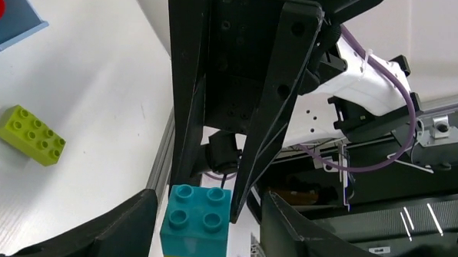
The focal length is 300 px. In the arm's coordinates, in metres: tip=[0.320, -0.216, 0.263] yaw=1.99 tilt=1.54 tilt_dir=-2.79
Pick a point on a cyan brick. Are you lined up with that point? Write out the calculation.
Cyan brick: pixel (194, 232)
Going straight down, the gripper lands at: (198, 199)
Gap right in the image ≈ 0.000 m
Gap up in the image ≈ -0.017 m
Image right, in the arm's axes = (cos(yaw), sin(yaw)) = (cos(1.99), sin(1.99)) = (-0.407, 0.913)
Image up, in the arm's axes = (-sin(yaw), cos(yaw)) = (-0.913, -0.407)
Move = gap right × image right + gap up × image up = 0.000 × (-0.407, 0.913) + (-0.017) × (-0.913, -0.407) = (0.016, 0.007) m
Target = tip + move = (0.320, -0.216) + (0.016, 0.007) = (0.336, -0.209) m
Length of the move = √(0.016² + 0.007²) = 0.017 m
Lined up (within 0.02 m)? 0.017 < 0.02, so yes
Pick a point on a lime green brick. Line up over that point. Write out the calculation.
Lime green brick: pixel (20, 128)
Going straight down, the gripper lands at: (198, 199)
Gap right in the image ≈ -0.003 m
Gap up in the image ≈ 0.124 m
Image right, in the arm's axes = (cos(yaw), sin(yaw)) = (cos(1.99), sin(1.99)) = (-0.407, 0.913)
Image up, in the arm's axes = (-sin(yaw), cos(yaw)) = (-0.913, -0.407)
Move = gap right × image right + gap up × image up = -0.003 × (-0.407, 0.913) + 0.124 × (-0.913, -0.407) = (-0.112, -0.053) m
Target = tip + move = (0.320, -0.216) + (-0.112, -0.053) = (0.208, -0.269) m
Length of the move = √((-0.112)² + (-0.053)²) = 0.124 m
Lined up before moving (within 0.02 m)? 0.124 ≥ 0.02, so no
